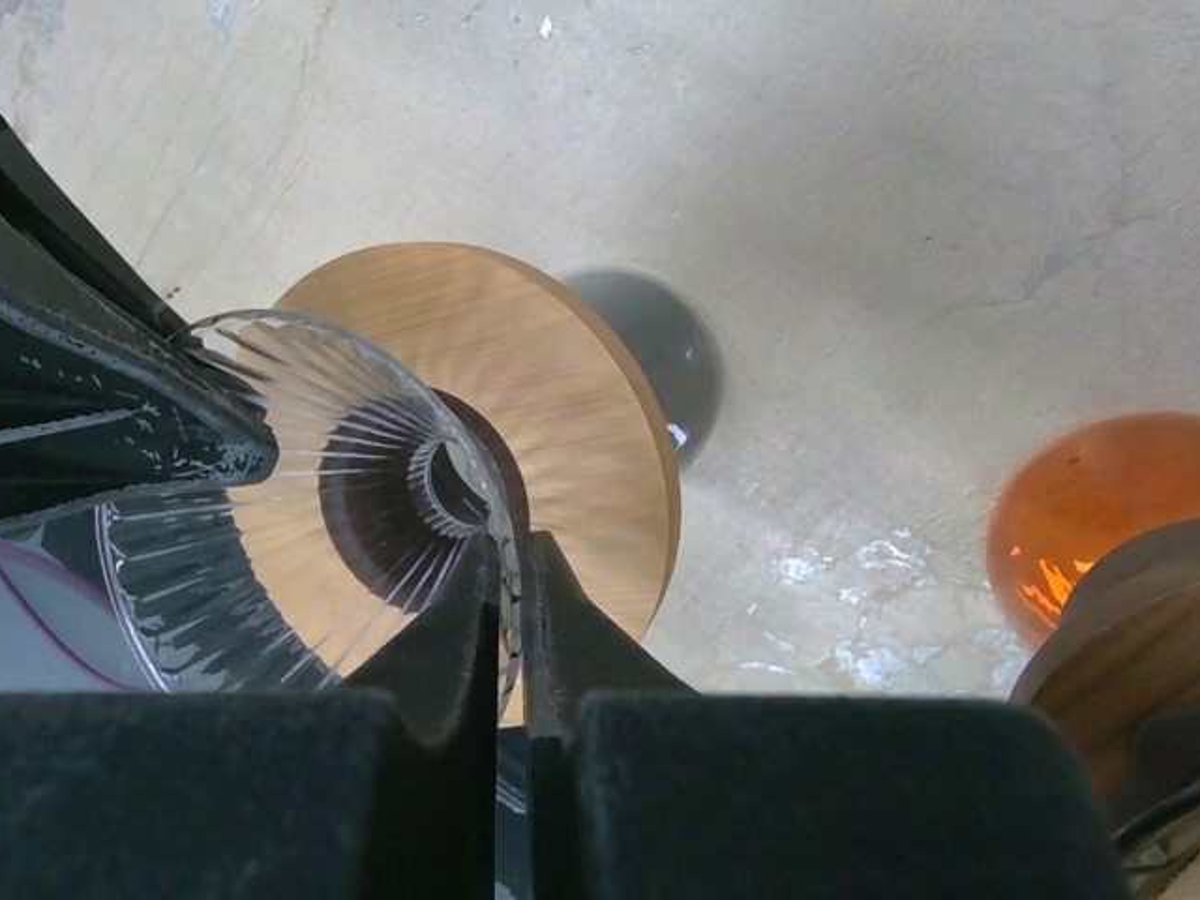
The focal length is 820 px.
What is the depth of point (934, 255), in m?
0.259
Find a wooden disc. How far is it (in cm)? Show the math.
Pixel: (480, 323)
Opposite edges: (371, 248), (678, 535)
Apparent size = √((678 - 371)² + (535 - 248)²) = 420 px
Real size ≈ 8.9 cm
Depth = focal length × real size / apparent size = 820 × 8.9 / 420 = 17.4 cm
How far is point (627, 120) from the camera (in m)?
0.285
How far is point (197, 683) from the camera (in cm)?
19.1
